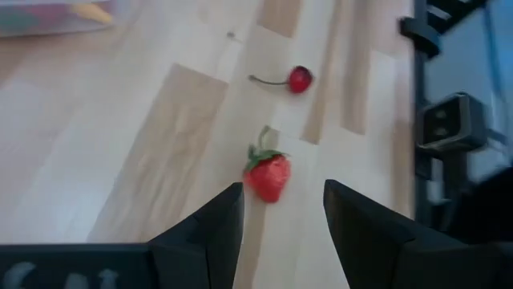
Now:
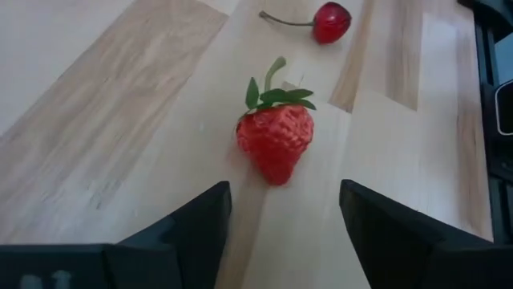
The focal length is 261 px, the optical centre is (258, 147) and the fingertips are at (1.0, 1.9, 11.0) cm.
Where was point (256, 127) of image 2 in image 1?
[256, 175]
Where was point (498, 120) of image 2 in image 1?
[422, 136]
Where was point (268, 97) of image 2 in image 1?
[261, 153]
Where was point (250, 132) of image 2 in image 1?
[253, 177]
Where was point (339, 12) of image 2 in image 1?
[304, 74]
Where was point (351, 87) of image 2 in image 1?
[317, 122]
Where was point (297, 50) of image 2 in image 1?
[278, 103]
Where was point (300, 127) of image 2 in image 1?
[282, 171]
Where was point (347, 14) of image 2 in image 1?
[310, 75]
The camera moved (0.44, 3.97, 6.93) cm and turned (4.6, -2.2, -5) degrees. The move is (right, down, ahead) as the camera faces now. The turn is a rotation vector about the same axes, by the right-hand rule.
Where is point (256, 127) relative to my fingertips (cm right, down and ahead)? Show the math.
Match in image 1: (256, 175)
Lens distortion: small
Corrected for the turn = (256, 175) rotated by (-4.6, 2.2, 5) degrees = (263, 197)
Parallax in y = 197 - 127 = 70 px
Pixels from centre = 197 - 147 = 50 px
Depth = (focal length * move down - pixels from centre * move ahead) / parallax = (261 * 3.97 - 50 * 6.93) / 70 = (1036.17 - 346.5) / 70 = 689.67 / 70 = 9.9 cm
Right of the camera = (x - centre x) * depth / focal length = (256 - 258) * 9.9 / 261 = -0.1 cm
Down from the camera = (y - centre y) * depth / focal length = (127 - 147) * 9.9 / 261 = -0.8 cm
From the fingertips = (right, down, depth) - fingertips = (-0.1, -0.8, 9.9) - (1.0, 1.9, 11.0) = (-1.1, -2.7, -1.1) cm
Would the fingertips close on that exact spot? no
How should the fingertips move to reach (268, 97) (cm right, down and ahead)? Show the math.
Match in image 1: (261, 153)
Lens distortion: small
Corrected for the turn = (261, 153) rotated by (-4.6, 2.2, 5) degrees = (270, 175)
Parallax in y = 175 - 97 = 78 px
Pixels from centre = 175 - 147 = 28 px
Depth = (focal length * move down - pixels from centre * move ahead) / parallax = (261 * 3.97 - 28 * 6.93) / 78 = (1036.17 - 194.04) / 78 = 842.13 / 78 = 10.8 cm
Right of the camera = (x - centre x) * depth / focal length = (268 - 258) * 10.8 / 261 = 0.4 cm
Down from the camera = (y - centre y) * depth / focal length = (97 - 147) * 10.8 / 261 = -2.1 cm
From the fingertips = (right, down, depth) - fingertips = (0.4, -2.1, 10.8) - (1.0, 1.9, 11.0) = (-0.6, -4.0, -0.2) cm
Would the fingertips close on that exact spot? no
